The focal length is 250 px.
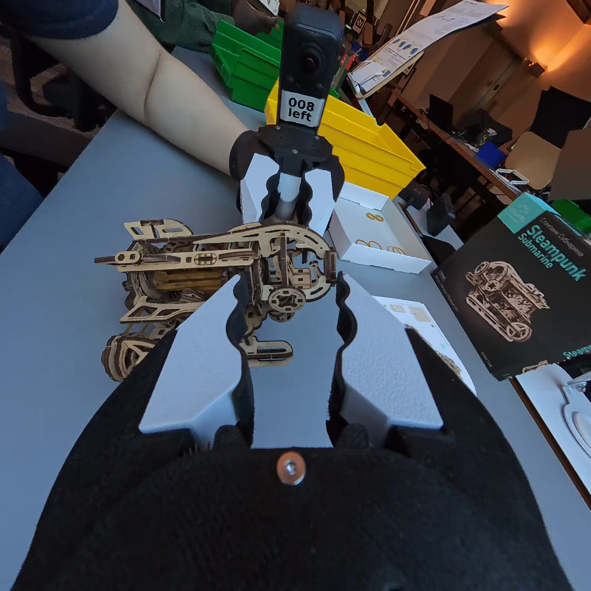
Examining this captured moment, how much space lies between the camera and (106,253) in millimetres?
229

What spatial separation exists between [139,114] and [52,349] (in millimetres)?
342

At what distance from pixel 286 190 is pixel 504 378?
377mm

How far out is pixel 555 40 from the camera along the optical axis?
14.563ft

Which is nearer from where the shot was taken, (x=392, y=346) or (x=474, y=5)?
(x=392, y=346)

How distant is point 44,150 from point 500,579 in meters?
0.58

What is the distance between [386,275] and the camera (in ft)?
1.30

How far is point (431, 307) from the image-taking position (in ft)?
1.30

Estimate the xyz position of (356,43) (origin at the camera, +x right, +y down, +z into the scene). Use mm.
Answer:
(904, -3751, 3687)

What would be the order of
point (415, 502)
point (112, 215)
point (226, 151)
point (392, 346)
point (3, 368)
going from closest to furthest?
point (415, 502) < point (392, 346) < point (3, 368) < point (112, 215) < point (226, 151)

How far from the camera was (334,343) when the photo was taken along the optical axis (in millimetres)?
273

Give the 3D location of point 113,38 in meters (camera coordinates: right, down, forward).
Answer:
(-0.202, -0.285, 0.275)

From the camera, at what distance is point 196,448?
6.5 centimetres

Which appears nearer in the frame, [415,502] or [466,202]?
[415,502]

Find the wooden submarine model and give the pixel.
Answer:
(223, 281)

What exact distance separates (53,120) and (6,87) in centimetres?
31.0

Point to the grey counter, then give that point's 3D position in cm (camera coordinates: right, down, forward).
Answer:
(96,198), at (-20.9, -10.2, 26.0)

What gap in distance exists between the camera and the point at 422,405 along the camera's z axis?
0.07m

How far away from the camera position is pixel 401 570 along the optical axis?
3.8 centimetres
